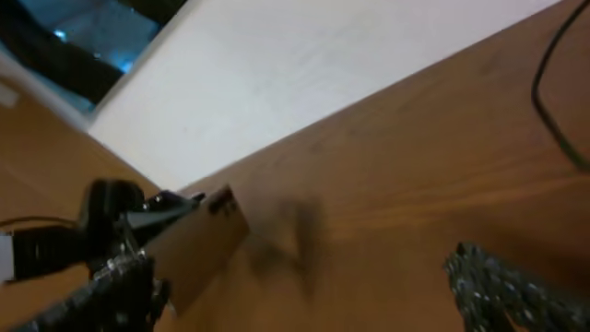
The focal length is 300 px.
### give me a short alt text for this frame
Blurry, tilted wrist-camera view of a brown wooden surface with gripper fingers at the bottom edge.

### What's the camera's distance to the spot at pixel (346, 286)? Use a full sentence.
Seen from the camera, the spot at pixel (346, 286) lies at a depth of 35.6 cm.

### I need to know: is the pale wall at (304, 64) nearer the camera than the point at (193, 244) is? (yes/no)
no

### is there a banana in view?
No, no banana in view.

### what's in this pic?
A tilted, blurry view of a brown wood surface with a pale area behind it, a black object and a small brown box-like shape on the left, a dark cable on the right, and two textured gripper fingertips at the bottom.

